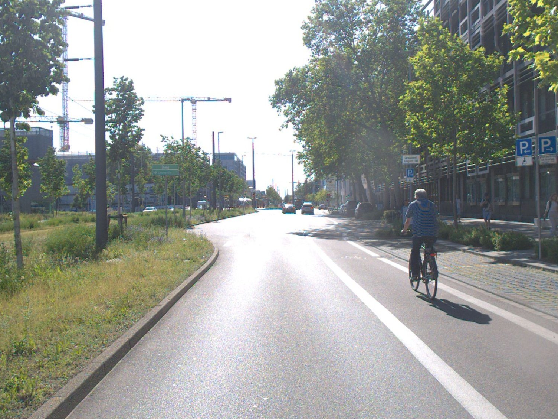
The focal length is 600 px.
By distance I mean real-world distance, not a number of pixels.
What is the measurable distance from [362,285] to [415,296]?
5.03ft

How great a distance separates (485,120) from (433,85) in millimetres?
2300

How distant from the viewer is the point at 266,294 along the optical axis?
10.5m

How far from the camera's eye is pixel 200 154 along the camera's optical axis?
4696cm

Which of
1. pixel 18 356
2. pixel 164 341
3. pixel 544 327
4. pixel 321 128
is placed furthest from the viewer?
pixel 321 128

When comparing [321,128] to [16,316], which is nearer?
[16,316]

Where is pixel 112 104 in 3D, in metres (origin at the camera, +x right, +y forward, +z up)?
(-5.98, 21.51, 3.61)

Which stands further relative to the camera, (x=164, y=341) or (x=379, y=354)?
(x=164, y=341)

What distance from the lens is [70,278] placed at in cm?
1078

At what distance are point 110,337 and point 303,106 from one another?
128 ft

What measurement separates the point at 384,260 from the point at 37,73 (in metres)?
10.7

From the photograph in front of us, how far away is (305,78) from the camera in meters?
44.2

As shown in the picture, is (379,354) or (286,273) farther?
(286,273)

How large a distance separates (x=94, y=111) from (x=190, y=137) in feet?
82.0

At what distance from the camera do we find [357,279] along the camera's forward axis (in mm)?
12654

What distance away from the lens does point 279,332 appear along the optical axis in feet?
24.2

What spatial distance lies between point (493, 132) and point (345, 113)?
22.5 metres

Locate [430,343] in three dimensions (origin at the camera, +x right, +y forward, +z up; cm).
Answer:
(170, 672, -143)

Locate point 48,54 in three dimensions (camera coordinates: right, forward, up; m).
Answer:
(-4.22, 10.96, 2.71)

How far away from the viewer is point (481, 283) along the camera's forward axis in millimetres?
11696

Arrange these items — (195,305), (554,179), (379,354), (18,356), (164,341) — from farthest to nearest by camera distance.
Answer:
(554,179)
(195,305)
(164,341)
(379,354)
(18,356)

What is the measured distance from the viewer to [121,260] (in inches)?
590

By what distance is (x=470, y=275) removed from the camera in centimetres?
1319
